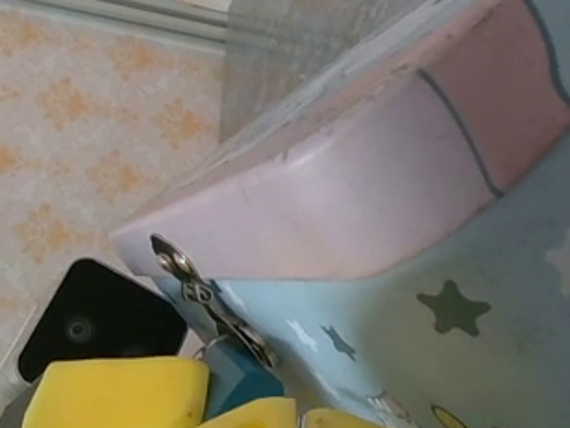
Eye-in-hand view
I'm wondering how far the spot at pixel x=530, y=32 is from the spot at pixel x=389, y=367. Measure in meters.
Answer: Approximately 0.042 meters.
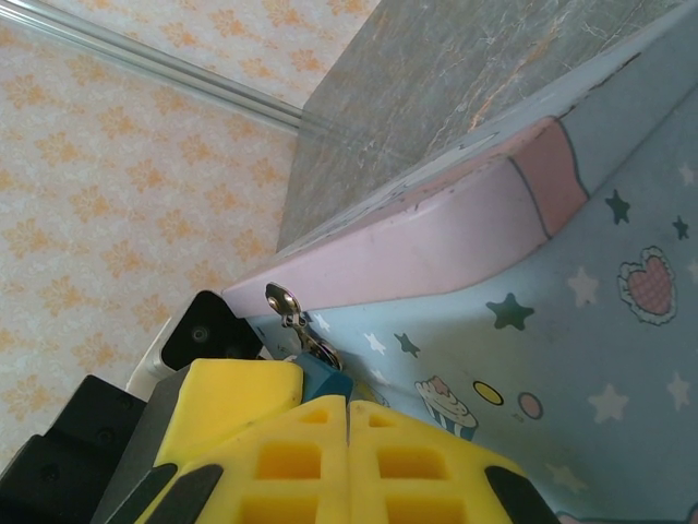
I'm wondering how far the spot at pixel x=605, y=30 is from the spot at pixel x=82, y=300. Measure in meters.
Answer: Approximately 0.687 meters.
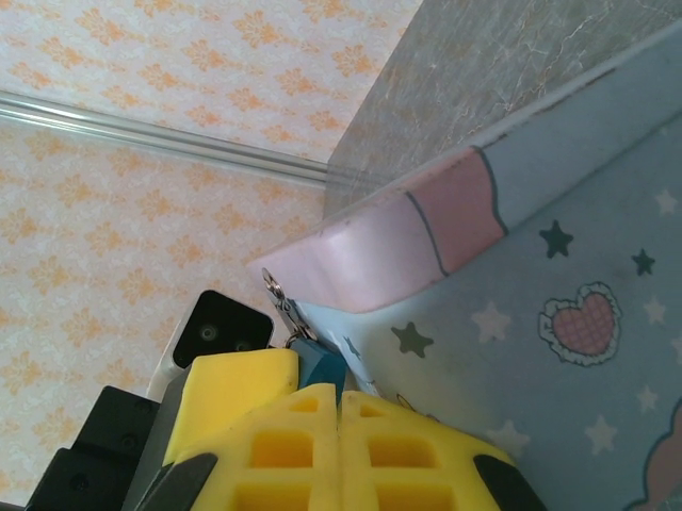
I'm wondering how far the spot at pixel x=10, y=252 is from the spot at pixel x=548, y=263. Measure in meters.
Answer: Approximately 0.764 meters.
